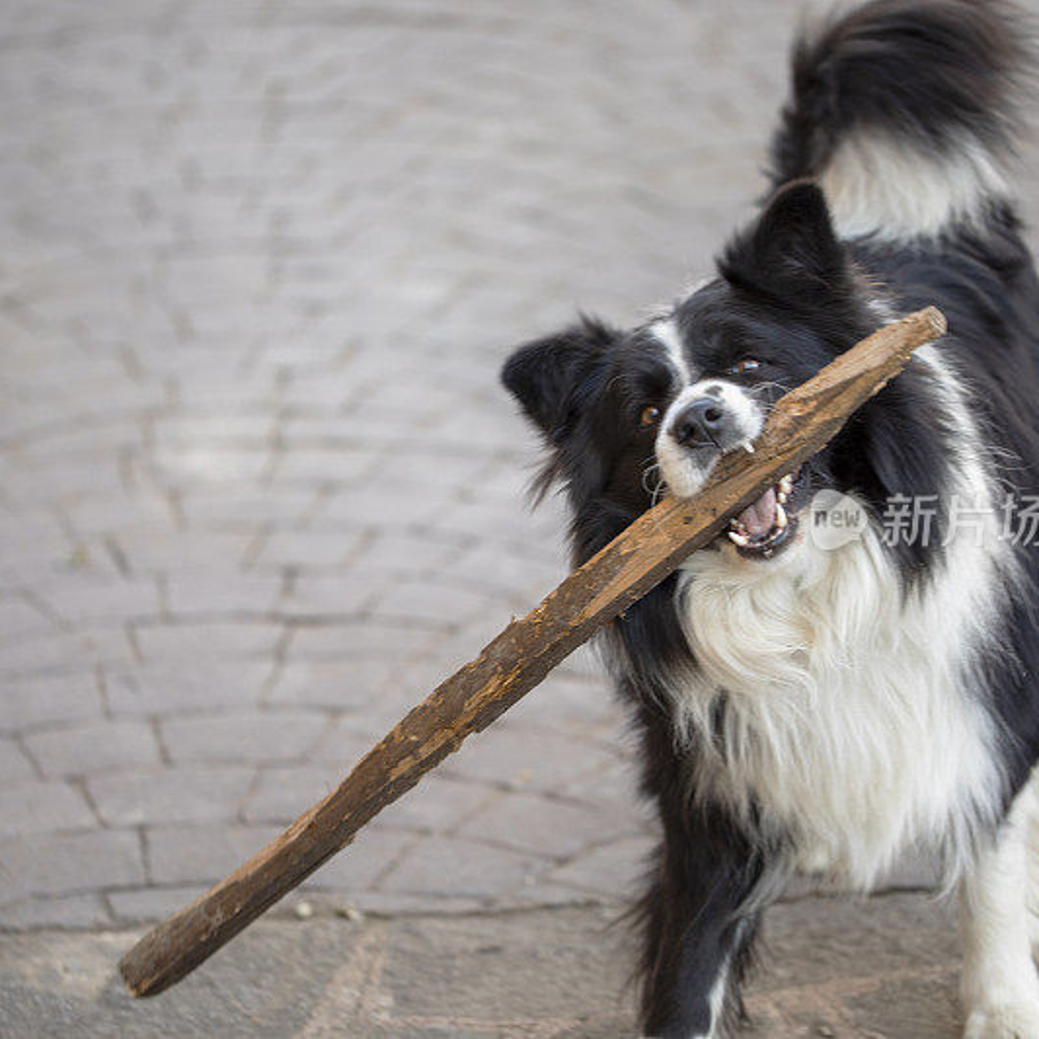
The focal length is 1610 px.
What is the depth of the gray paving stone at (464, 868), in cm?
351.4
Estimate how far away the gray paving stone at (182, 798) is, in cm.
375.4
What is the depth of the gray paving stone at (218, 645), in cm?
430.1
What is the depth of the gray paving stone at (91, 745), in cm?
391.2
